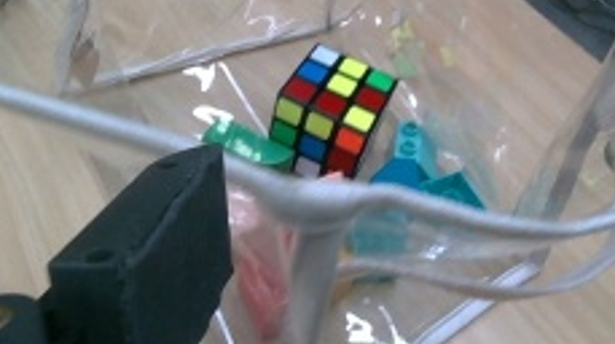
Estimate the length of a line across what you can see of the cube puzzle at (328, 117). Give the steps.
Actual size ≈ 5.4 cm
Opposite edges: (280, 96), (371, 136)
Size in the image = √((371 − 280)² + (136 − 96)²) = 99 px
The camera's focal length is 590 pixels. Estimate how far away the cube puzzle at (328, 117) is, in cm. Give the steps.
Depth = focal length × actual size / size in the image = 590 × 5.4 / 99 = 32.2 cm
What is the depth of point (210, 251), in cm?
8.7
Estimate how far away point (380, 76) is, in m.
0.35
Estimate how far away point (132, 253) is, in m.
0.06
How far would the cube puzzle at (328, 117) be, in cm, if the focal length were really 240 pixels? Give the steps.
Depth = focal length × actual size / size in the image = 240 × 5.4 / 99 = 13.1 cm
